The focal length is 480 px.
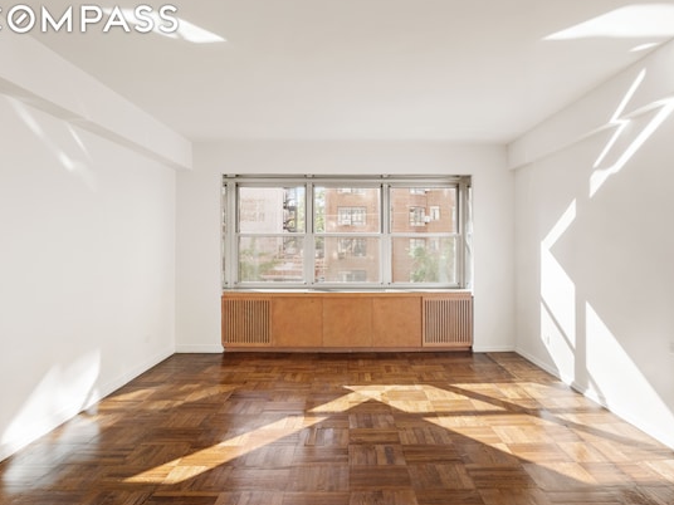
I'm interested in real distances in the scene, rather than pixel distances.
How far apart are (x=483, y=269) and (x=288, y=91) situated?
350cm

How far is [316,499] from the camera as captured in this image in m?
2.60

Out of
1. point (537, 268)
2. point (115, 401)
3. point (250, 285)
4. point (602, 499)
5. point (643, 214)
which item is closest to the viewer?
point (602, 499)

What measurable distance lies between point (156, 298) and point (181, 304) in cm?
58

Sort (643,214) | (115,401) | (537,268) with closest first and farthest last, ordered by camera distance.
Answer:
(643,214)
(115,401)
(537,268)

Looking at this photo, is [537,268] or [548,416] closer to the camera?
[548,416]

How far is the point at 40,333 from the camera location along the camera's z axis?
358 cm

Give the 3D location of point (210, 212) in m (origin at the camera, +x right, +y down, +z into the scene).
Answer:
(-1.62, -0.51, 6.26)

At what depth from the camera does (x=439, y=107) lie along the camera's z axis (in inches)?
179

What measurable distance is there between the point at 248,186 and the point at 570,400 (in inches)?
182

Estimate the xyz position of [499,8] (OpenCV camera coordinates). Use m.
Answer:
(0.91, -1.36, 2.64)

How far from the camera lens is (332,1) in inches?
102

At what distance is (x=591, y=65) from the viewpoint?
3489 millimetres

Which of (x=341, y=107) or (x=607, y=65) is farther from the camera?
(x=341, y=107)

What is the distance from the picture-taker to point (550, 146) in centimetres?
490

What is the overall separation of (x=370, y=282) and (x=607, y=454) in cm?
386

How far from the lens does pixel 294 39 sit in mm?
3073

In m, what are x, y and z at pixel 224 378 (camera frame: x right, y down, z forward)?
(-1.16, 1.31, 5.04)

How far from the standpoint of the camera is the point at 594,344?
4.18 meters

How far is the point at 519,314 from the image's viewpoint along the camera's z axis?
19.8ft

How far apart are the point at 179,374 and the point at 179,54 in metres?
3.30

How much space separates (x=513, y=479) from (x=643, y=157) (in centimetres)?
249
